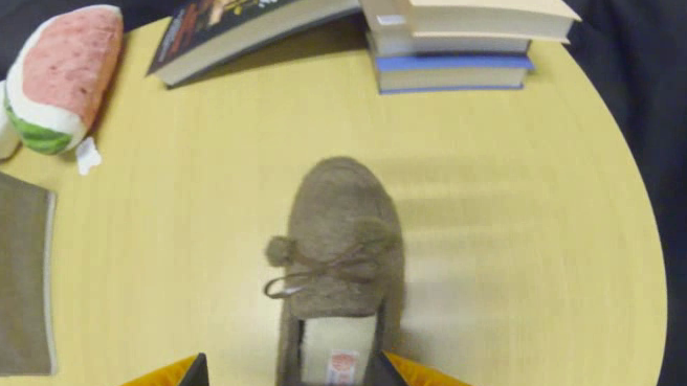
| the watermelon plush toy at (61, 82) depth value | 283 mm |
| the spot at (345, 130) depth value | 318 mm |
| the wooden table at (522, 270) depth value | 241 mm |
